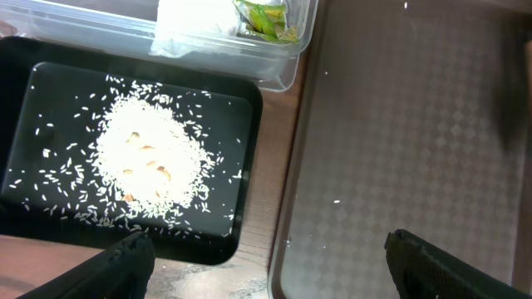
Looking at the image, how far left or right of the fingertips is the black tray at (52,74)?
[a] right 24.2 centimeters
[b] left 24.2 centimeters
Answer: [b] left 24.2 centimeters
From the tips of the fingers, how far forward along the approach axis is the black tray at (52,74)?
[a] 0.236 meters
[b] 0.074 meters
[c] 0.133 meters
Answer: [a] 0.236 meters
